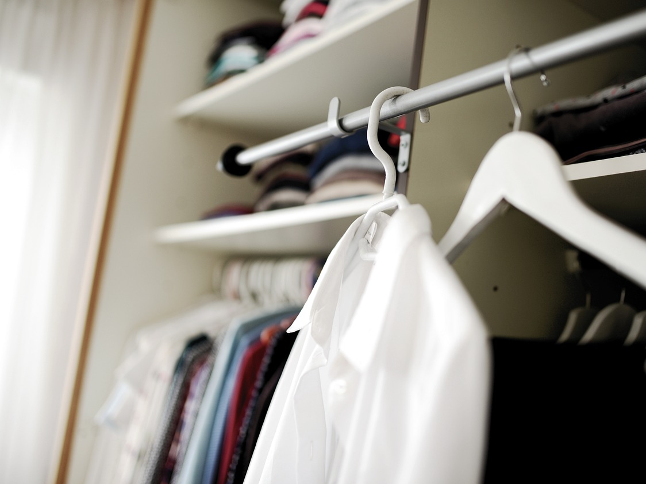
Operator: I'm trying to figure out if the folded clothing stack at column 348, row 167 or the pile of folded clothes at column 241, row 49 is closer to the camera. Which?
[A] the folded clothing stack
[B] the pile of folded clothes
Robot: [A]
Operator: Estimate the real-world distance between the folded clothing stack at column 348, row 167 and the pile of folded clothes at column 241, row 49.
[A] 0.27 metres
[B] 0.53 metres
Robot: [B]
